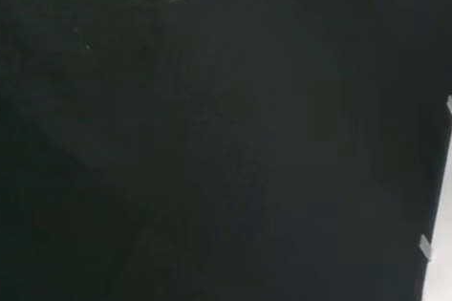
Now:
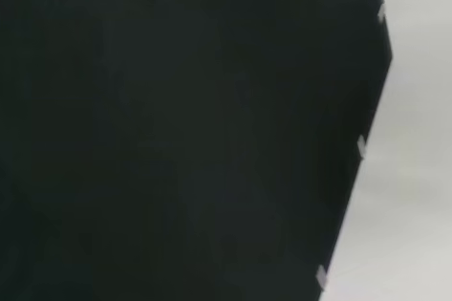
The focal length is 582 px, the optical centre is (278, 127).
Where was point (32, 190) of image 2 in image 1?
[116, 185]
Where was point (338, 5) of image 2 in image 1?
out of view
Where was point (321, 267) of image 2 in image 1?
[423, 236]
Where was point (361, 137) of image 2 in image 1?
[450, 97]
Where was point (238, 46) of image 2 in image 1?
[304, 18]
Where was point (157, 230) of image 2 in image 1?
[245, 213]
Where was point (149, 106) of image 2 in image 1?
[220, 90]
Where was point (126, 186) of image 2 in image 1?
[208, 173]
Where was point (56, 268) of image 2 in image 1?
[150, 258]
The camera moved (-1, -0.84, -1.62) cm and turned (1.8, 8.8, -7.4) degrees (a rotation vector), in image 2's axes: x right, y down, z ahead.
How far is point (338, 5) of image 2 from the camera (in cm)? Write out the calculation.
Same point in image 1: out of view, so can't triangulate
Depth by eye ≈ 87.1 cm
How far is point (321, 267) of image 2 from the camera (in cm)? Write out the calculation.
Same point in image 1: (423, 236)
Lens distortion: small
With the camera's turn undone = (423, 236) rotated by (-1.8, -8.8, 7.4) degrees = (316, 264)
Shift in x = 316 − 321 = -5 px, too small to triangulate
Depth by eye ≈ 85.2 cm
